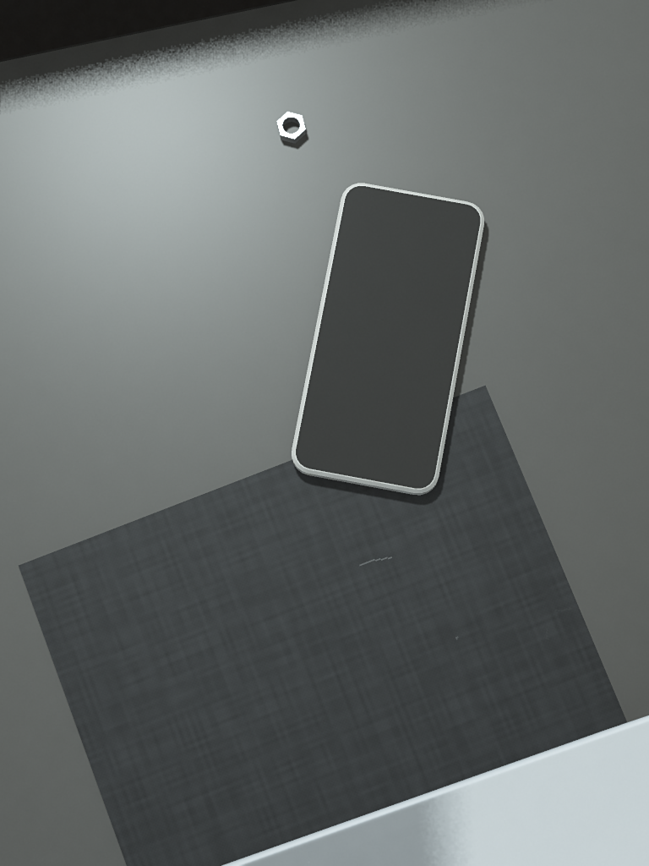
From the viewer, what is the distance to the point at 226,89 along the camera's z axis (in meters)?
0.938

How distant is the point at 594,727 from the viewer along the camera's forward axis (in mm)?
872

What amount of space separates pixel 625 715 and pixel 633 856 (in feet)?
1.639

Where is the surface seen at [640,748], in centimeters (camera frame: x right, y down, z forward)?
(6.6, 6.5, 38.7)

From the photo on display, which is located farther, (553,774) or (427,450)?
(427,450)

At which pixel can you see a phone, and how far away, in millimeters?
[388, 339], 902 millimeters

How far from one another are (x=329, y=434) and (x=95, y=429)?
113mm

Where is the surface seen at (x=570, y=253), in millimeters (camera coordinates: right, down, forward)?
(121, -88, 920)

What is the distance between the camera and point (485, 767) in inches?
34.20

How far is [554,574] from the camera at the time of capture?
0.887 m

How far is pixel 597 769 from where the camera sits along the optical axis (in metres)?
0.386

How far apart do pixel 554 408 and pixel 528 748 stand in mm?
163

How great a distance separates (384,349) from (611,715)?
204mm

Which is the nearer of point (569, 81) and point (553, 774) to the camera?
point (553, 774)

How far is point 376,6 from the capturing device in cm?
94.7

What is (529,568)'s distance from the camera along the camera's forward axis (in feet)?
2.912

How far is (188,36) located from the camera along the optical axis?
0.944 m
